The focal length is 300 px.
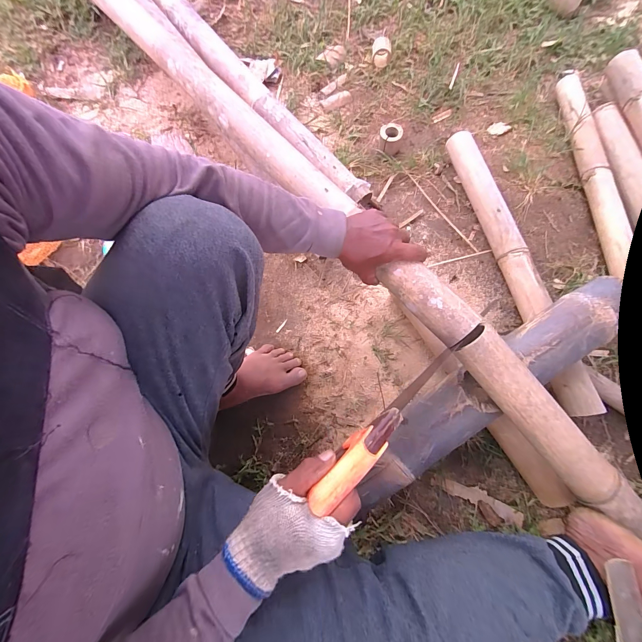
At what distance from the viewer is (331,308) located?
675 mm

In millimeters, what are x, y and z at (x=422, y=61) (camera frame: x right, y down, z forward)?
(336, -858, 979)

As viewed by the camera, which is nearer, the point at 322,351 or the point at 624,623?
the point at 624,623

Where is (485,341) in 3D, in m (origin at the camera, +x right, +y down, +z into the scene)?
(0.233, 0.029, 0.419)

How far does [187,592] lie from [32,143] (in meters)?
0.371

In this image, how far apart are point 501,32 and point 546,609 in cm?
153.8

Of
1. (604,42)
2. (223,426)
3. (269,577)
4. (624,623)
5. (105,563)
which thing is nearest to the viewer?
(105,563)

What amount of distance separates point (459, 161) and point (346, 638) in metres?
0.917

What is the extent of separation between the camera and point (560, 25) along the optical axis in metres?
1.028

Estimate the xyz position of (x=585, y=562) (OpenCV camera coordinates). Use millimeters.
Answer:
(356, 326, 398)

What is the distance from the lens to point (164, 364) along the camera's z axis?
0.975ft

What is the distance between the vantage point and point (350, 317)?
2.191ft

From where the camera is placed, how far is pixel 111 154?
0.790 feet

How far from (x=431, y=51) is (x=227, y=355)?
1.237m

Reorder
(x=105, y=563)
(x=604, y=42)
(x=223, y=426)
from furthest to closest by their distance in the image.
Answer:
(x=604, y=42)
(x=223, y=426)
(x=105, y=563)

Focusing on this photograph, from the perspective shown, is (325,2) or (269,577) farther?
(325,2)

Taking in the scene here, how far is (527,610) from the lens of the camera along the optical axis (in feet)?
1.178

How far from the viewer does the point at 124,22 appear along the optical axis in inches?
24.72

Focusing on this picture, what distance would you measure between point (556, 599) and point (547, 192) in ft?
2.758

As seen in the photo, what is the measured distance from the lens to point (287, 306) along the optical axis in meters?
0.678

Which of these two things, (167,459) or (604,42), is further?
(604,42)

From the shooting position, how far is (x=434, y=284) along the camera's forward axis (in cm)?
44.1

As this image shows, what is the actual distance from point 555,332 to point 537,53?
1085 mm
